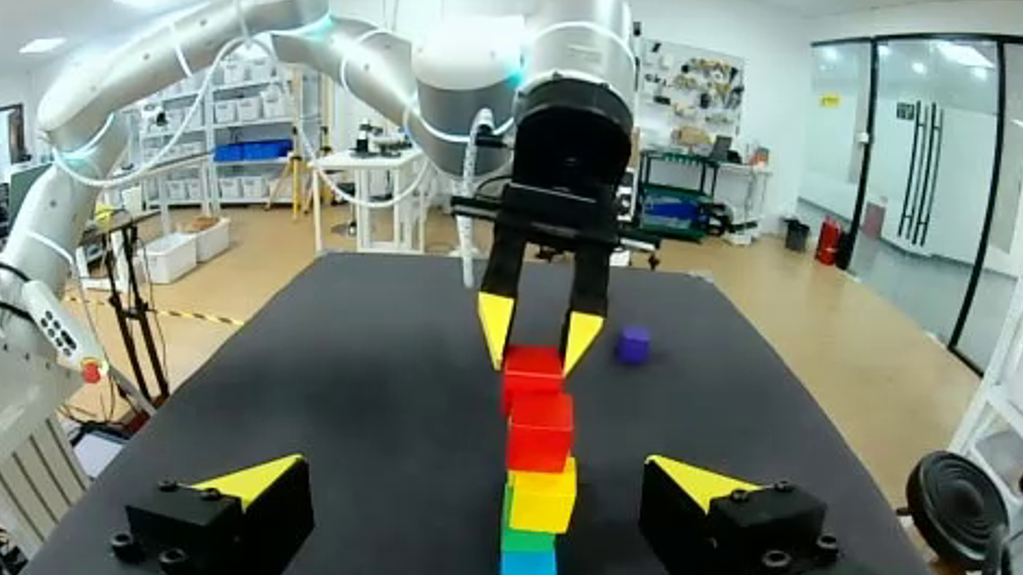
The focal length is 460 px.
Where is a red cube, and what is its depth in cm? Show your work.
Position in the image: (545, 417)
Endpoints: (540, 395), (540, 471)
Span in pixels = 471 − 395 = 76 px
Real span ≈ 3.8 cm
Distance from the camera = focal length × real span ÷ span in pixels = 460 × 3.8 ÷ 76 = 23.0 cm
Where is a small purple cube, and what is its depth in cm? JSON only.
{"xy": [632, 349], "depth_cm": 48.5}
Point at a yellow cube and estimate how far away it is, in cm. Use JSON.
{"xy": [545, 497], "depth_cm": 20.8}
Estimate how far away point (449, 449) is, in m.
0.356
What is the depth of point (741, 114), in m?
4.026
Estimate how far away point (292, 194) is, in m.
4.097
